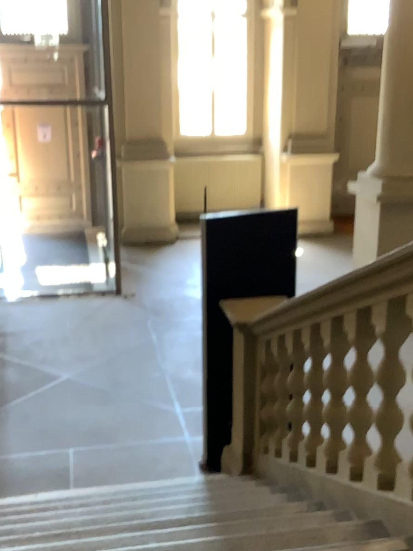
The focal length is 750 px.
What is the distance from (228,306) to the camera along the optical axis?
4.63m

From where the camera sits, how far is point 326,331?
3.35 meters

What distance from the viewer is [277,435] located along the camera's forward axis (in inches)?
167

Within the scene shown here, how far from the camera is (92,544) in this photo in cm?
281

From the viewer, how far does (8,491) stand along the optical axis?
4.47 m

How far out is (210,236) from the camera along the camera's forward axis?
494 cm

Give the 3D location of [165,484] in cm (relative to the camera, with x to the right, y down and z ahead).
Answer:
(-22, 111, 397)

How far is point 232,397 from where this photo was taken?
4857 millimetres

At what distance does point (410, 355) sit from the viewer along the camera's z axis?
103 inches

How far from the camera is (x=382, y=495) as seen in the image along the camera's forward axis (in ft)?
9.20

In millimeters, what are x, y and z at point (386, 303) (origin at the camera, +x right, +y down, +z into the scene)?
(647, 99, 2697)
